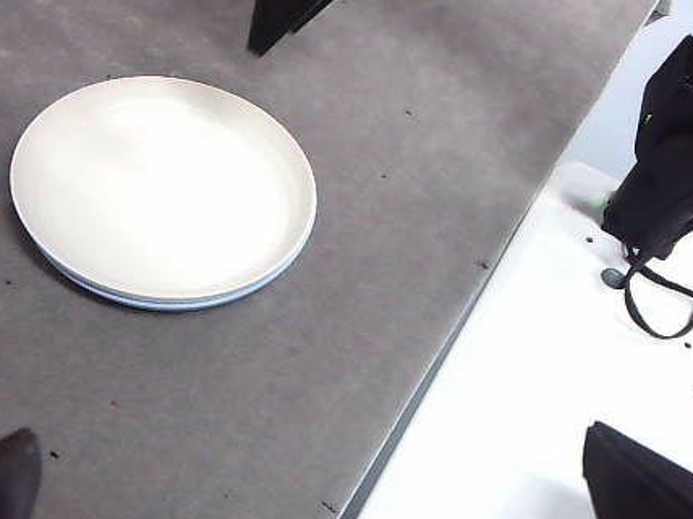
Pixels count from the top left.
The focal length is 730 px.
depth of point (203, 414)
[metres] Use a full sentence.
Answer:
The estimated depth of point (203, 414) from the camera is 0.441 metres.
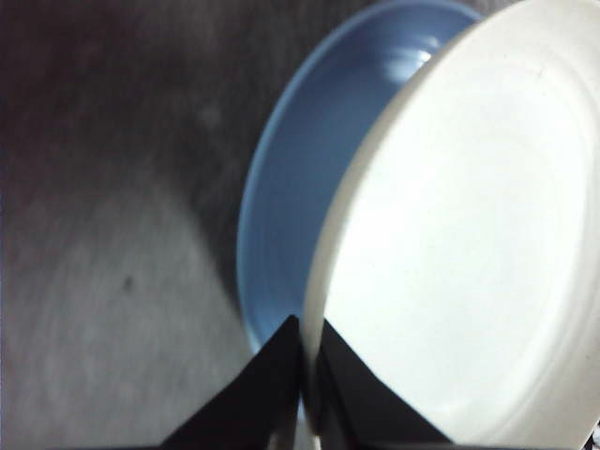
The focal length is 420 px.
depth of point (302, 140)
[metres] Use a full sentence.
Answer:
The estimated depth of point (302, 140) from the camera is 0.181 metres.
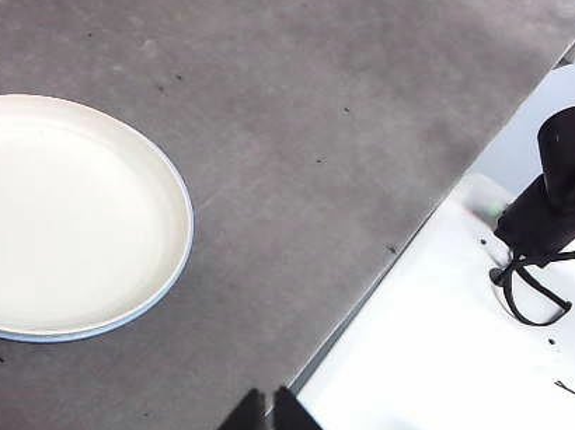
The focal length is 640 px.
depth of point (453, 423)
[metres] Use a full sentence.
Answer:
The estimated depth of point (453, 423) from the camera is 0.474 metres.
